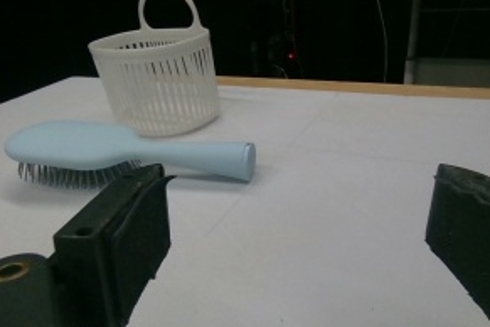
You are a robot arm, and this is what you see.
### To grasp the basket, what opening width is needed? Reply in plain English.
I'd put it at 4.6 in.

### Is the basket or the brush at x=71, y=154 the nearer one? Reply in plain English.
the brush

